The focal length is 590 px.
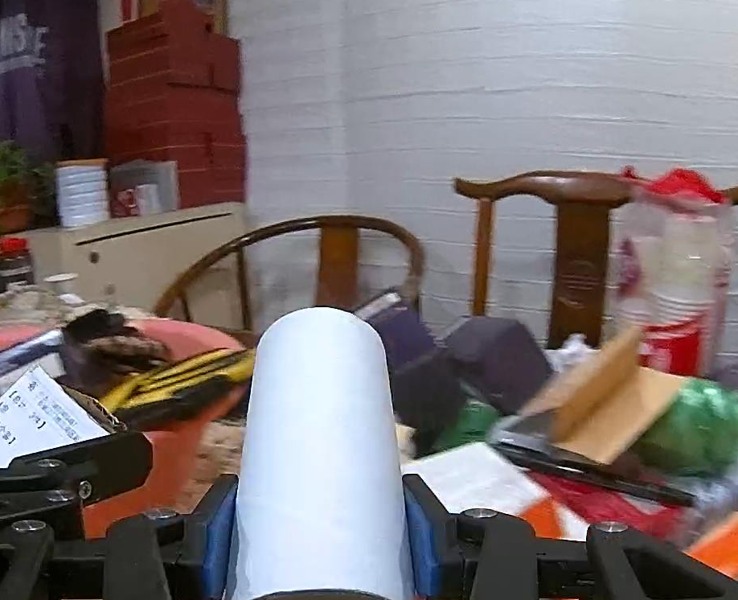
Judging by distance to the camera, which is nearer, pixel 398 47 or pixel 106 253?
pixel 106 253

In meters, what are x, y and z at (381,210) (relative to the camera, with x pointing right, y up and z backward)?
(0.035, 0.243, -1.625)

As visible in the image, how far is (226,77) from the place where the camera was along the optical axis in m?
1.658

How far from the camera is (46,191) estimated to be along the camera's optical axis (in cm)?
140.2

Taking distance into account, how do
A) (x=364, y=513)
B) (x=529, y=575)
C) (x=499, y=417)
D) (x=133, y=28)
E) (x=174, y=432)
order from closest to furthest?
(x=529, y=575), (x=364, y=513), (x=174, y=432), (x=499, y=417), (x=133, y=28)

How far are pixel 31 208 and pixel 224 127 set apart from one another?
1.979 ft

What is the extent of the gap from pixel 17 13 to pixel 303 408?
1.961 m

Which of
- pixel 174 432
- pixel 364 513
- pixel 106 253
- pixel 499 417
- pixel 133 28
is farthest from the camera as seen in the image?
pixel 133 28

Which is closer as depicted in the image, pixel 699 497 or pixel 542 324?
pixel 699 497

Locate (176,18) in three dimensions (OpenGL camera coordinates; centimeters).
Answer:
(-50.4, 77.0, -144.7)

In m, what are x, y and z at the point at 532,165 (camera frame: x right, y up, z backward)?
(0.391, 0.323, -1.378)

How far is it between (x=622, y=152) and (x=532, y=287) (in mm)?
403

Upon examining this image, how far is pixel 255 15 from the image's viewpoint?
65.48 inches

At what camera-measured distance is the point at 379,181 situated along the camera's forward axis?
1.607 m

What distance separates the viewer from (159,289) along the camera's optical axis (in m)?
1.436

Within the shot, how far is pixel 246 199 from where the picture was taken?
1.786m

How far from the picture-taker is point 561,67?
4.219 ft

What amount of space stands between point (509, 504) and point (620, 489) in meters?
0.082

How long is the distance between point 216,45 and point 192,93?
0.192m

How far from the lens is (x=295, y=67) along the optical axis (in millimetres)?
1651

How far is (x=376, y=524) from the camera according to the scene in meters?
0.105

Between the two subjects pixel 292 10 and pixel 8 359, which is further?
pixel 292 10

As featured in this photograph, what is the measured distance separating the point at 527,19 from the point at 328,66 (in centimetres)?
58.1
